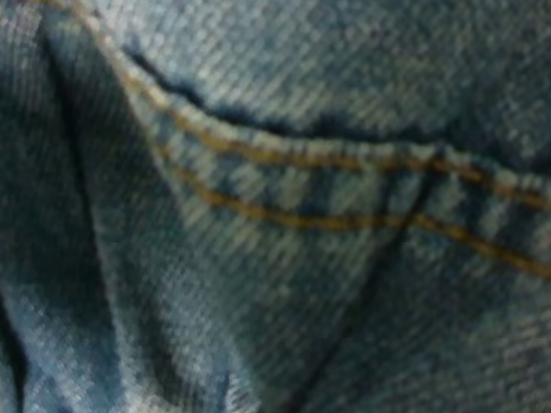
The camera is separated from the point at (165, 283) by 11.8 centimetres.
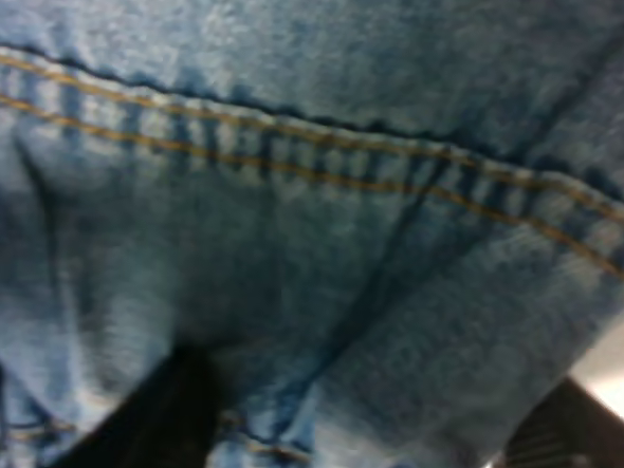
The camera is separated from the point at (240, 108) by 9.9 centimetres.
